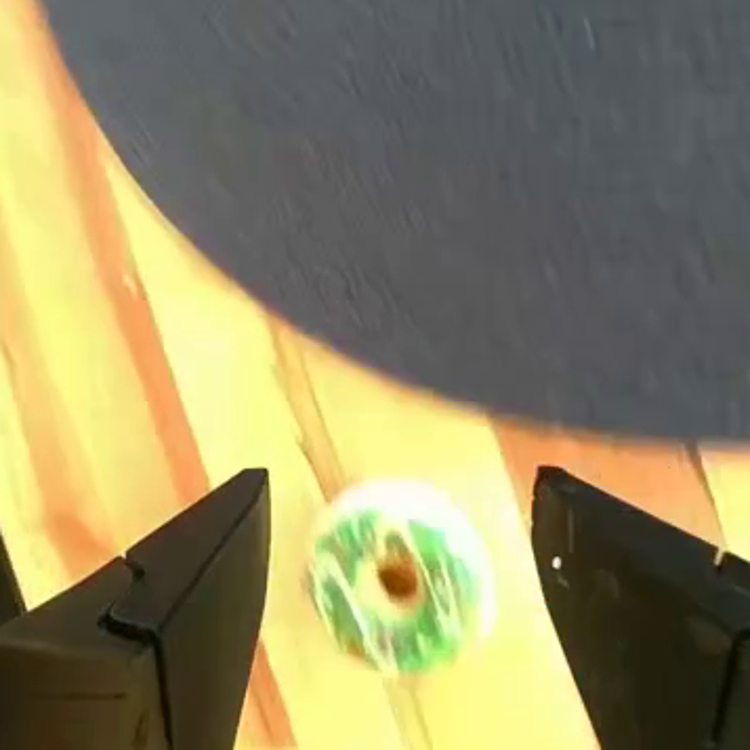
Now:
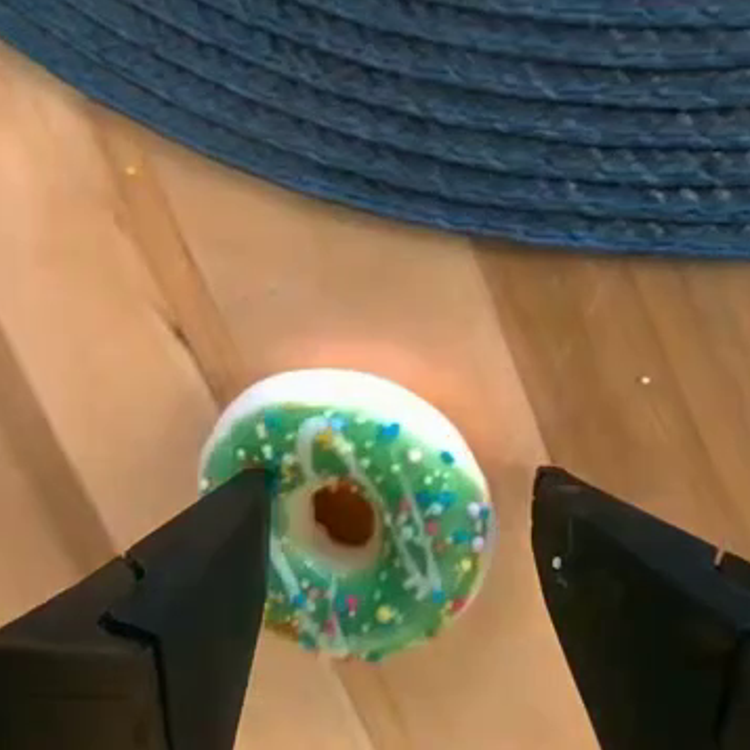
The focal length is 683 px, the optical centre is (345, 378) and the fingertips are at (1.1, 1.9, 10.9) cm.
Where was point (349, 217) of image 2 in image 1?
[419, 397]
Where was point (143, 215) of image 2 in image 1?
[294, 383]
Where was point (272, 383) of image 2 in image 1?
[361, 490]
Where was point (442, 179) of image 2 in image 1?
[473, 381]
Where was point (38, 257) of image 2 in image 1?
[226, 396]
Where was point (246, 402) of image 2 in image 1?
[344, 500]
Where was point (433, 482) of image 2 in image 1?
[458, 559]
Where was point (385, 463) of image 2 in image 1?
[429, 545]
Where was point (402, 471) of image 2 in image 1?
[439, 551]
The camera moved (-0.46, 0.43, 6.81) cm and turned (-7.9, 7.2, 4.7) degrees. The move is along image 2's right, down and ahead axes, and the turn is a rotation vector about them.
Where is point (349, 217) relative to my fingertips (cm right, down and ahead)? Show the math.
In image 1: (419, 397)
Lens distortion: small
With the camera's turn undone = (419, 397) rotated by (7.9, -7.2, -4.7) degrees = (330, 300)
Disparity in y = 300 - 217 = 83 px
Pixels from centre = 300 - 378 = -78 px
Depth = (focal length × move down - pixels from centre × move ahead) / disparity = (683 × 0.43 - (-78) × 6.81) / 83 = (293.69 - (-531.18)) / 83 = 824.87 / 83 = 9.9 cm
Right of the camera = (x - centre x) × depth / focal length = (349 - 345) × 9.9 / 683 = 0.1 cm
Down from the camera = (y - centre y) × depth / focal length = (217 - 378) × 9.9 / 683 = -2.3 cm
Offset = (right, down, depth) - fingertips = (0.1, -2.3, 9.9) - (1.1, 1.9, 10.9) = (-1.0, -4.2, -1.0) cm
Would the fingertips close on that exact spot? no
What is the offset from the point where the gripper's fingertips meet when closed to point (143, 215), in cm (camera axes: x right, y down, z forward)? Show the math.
In image 1: (294, 383)
Lens distortion: small
With the camera's turn undone = (294, 383) rotated by (7.9, -7.2, -4.7) degrees = (202, 295)
Disparity in y = 295 - 215 = 80 px
Pixels from centre = 295 - 378 = -83 px
Depth = (focal length × move down - pixels from centre × move ahead) / disparity = (683 × 0.43 - (-83) × 6.81) / 80 = (293.69 - (-565.23)) / 80 = 858.92 / 80 = 10.7 cm
Right of the camera = (x - centre x) × depth / focal length = (143 - 345) × 10.7 / 683 = -3.2 cm
Down from the camera = (y - centre y) × depth / focal length = (215 - 378) × 10.7 / 683 = -2.6 cm
Offset = (right, down, depth) - fingertips = (-3.2, -2.6, 10.7) - (1.1, 1.9, 10.9) = (-4.3, -4.5, -0.2) cm
Would the fingertips close on that exact spot? no
